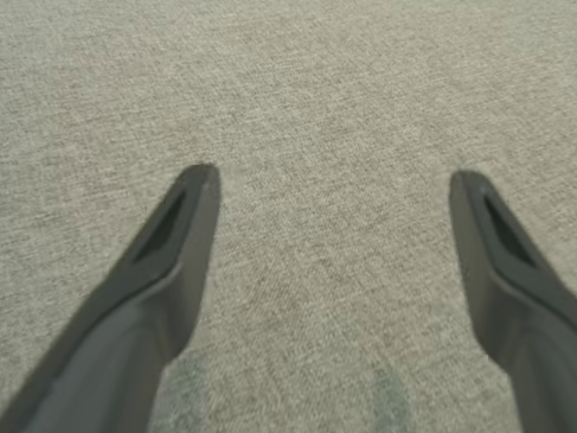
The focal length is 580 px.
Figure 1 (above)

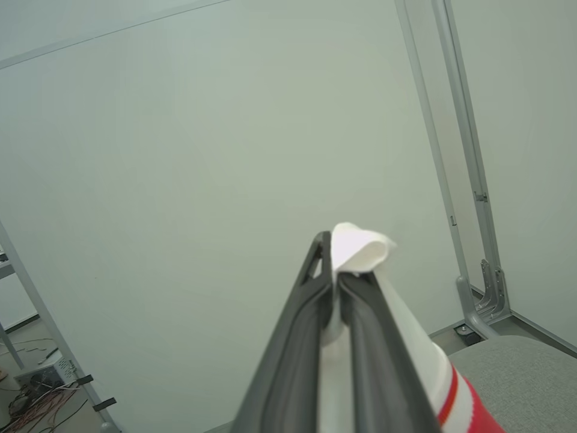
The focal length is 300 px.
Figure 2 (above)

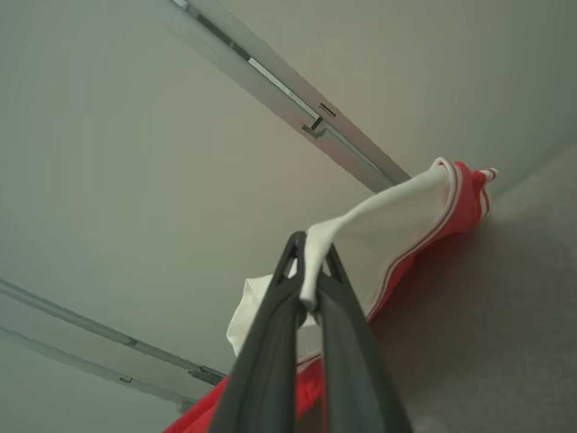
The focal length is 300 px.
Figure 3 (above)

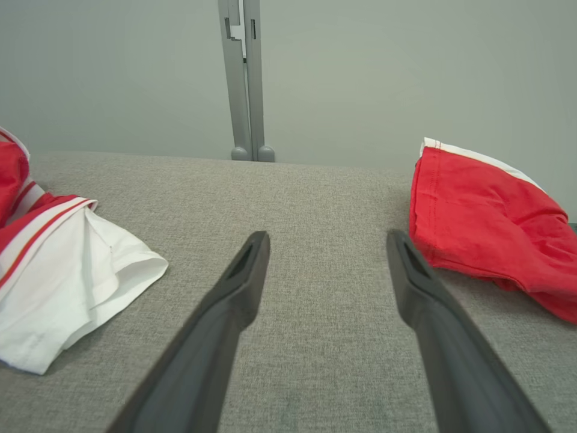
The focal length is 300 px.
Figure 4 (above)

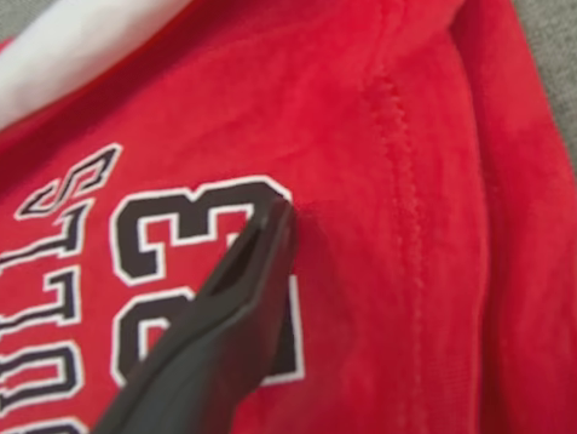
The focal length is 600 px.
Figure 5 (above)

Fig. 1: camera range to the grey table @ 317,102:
20.2 cm
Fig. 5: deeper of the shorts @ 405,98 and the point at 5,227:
the point at 5,227
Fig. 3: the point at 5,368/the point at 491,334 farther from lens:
the point at 5,368
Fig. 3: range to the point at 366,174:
54.7 cm
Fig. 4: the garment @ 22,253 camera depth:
21.1 cm
